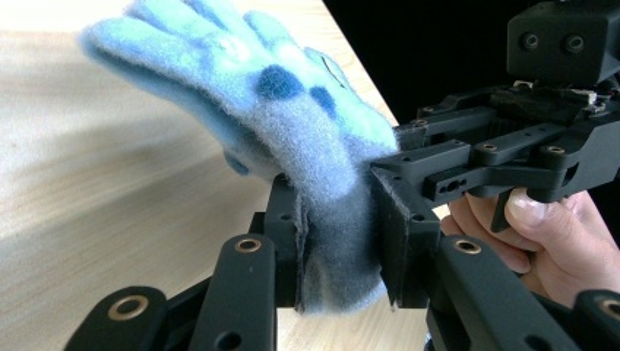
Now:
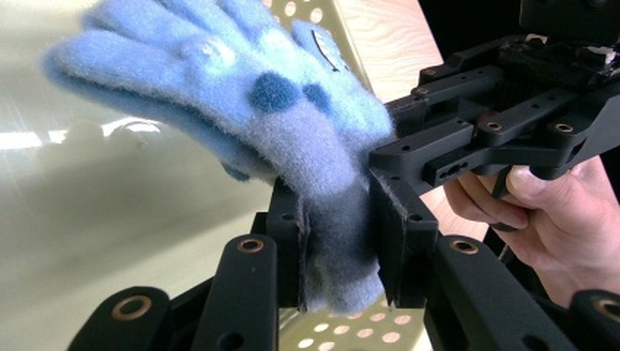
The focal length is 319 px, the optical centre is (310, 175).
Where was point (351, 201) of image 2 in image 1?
moved
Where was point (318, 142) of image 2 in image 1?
moved
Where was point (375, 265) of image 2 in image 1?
moved
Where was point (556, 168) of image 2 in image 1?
moved
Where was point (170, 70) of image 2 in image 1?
moved
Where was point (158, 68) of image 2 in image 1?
moved
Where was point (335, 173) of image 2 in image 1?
moved
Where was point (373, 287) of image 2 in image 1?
moved
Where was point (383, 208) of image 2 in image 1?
on the gripper
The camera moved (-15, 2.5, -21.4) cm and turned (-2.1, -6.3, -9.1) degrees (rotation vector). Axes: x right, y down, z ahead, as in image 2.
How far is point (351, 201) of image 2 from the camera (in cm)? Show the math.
Same point in image 1: it moved, so can't triangulate
Estimated depth ≈ 9.2 cm
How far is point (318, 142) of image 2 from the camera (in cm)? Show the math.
Same point in image 1: it moved, so can't triangulate
Estimated depth ≈ 8.9 cm
